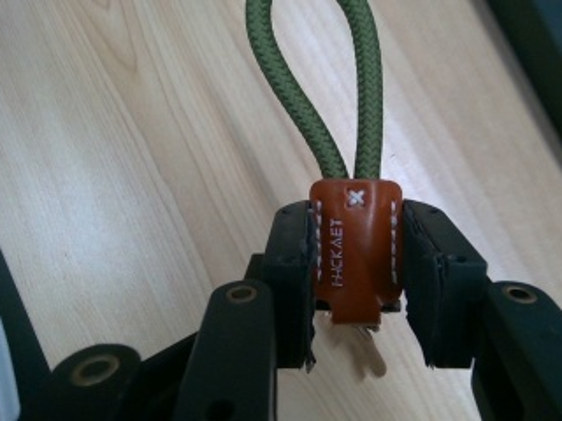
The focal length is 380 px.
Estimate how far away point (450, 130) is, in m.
0.20
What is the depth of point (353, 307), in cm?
9.6
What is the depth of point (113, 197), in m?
0.19
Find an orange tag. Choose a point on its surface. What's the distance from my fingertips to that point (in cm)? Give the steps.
Where the fingertips would meet: at (354, 232), depth ~ 11.2 cm
Orange tag: at (357, 206), depth ~ 9.4 cm
Forward = object depth - fingertip depth = 9.4 - 11.2 = -1.8 cm
Right of the fingertips ~ -0.1 cm
Down from the fingertips ~ -0.8 cm
Straight-line distance = sqrt(forward**2 + right**2 + down**2) = sqrt((-1.8)**2 + (-0.1)**2 + (-0.8)**2) = 2.0 cm
